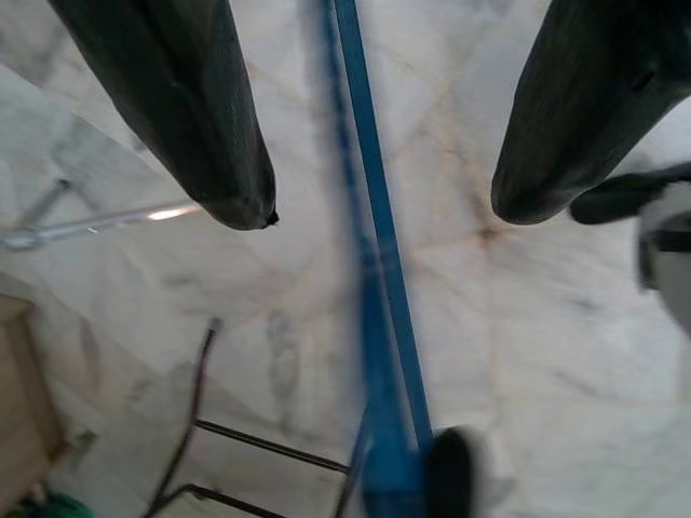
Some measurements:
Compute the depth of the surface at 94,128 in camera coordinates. 92.5 cm.
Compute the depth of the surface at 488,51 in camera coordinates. 65.0 cm.
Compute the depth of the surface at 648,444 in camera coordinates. 83.7 cm.
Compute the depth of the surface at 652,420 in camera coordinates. 81.7 cm.
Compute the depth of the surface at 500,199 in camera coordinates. 10.4 cm.
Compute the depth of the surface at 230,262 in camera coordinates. 93.7 cm.
